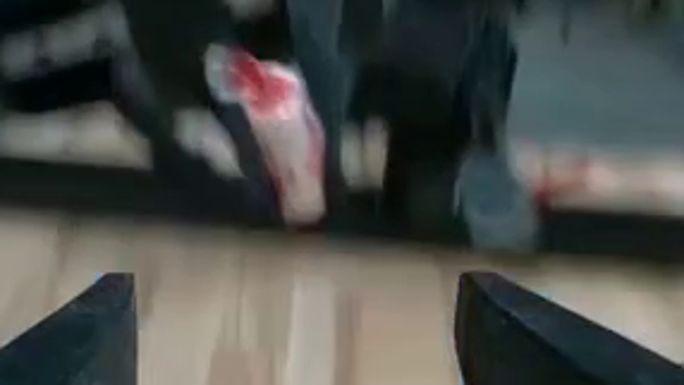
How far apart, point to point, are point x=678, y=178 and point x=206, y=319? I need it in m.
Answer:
about 0.436m
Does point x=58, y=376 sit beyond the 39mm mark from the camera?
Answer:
yep
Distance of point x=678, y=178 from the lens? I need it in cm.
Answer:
about 69.6cm
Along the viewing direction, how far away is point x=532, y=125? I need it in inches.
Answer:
about 111.1in
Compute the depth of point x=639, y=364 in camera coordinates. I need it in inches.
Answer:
about 3.3in
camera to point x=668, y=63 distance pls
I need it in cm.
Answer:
about 351.0cm
